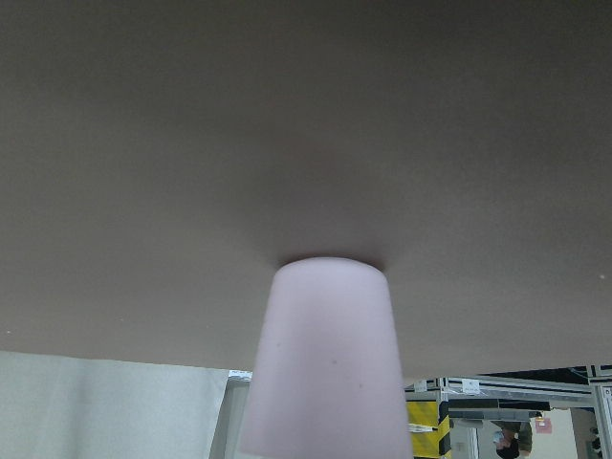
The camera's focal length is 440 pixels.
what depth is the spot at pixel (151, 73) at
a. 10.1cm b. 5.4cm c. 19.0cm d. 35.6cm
a.
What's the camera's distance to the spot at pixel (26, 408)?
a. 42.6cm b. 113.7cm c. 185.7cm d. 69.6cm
b.
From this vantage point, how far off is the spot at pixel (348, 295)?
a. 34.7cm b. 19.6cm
b.
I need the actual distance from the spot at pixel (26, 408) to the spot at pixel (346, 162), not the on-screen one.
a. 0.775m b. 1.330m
b.
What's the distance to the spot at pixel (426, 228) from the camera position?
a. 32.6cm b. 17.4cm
b.
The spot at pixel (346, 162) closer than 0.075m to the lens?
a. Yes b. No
b.
